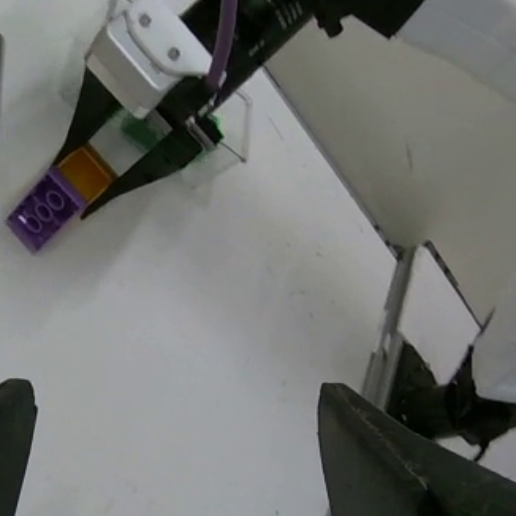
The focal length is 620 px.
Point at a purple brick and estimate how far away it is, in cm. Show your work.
Location: (54, 200)
Edges: (28, 195), (61, 227)
Size in the image = sqrt((61 - 28)^2 + (227 - 195)^2) = 46 px
Real size ≈ 3.0 cm
Depth = focal length * real size / size in the image = 620 * 3.0 / 46 = 40.4 cm
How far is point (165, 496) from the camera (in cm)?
46.1
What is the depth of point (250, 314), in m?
0.595
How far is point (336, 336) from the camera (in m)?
0.692
